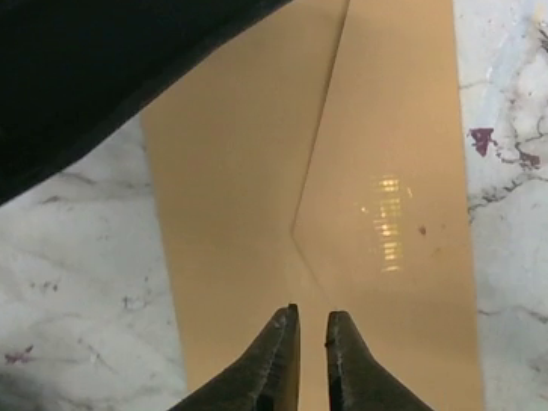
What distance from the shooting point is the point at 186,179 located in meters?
0.216

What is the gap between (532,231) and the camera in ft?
0.627

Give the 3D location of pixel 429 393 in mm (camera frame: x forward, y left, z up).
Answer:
(207, -57, -69)

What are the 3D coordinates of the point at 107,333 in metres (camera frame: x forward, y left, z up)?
(0.237, 0.065, -0.050)

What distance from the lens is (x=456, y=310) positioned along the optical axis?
0.659 ft

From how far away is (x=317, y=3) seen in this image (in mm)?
196

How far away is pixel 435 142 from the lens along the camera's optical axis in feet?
0.638

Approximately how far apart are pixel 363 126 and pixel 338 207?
2.9 cm

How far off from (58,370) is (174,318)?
0.190 feet

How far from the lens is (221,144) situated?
0.692ft

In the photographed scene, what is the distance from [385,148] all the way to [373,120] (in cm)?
1.0

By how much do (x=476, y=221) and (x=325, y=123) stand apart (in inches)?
2.40

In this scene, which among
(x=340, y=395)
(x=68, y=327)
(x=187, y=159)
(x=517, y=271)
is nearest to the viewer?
(x=340, y=395)

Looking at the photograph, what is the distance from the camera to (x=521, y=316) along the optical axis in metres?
0.196

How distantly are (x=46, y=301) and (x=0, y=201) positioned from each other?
0.162 metres

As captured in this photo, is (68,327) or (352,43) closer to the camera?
(352,43)

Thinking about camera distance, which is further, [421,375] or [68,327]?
[68,327]

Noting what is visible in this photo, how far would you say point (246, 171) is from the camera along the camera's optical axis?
21.0cm

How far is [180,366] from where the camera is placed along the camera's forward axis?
23.1 cm

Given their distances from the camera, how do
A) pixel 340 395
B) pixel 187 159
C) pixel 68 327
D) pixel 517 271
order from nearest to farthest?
pixel 340 395 < pixel 517 271 < pixel 187 159 < pixel 68 327

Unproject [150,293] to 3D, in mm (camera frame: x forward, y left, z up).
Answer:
(229, 46, -34)

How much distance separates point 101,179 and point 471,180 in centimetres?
13.3

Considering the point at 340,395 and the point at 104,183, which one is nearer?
the point at 340,395
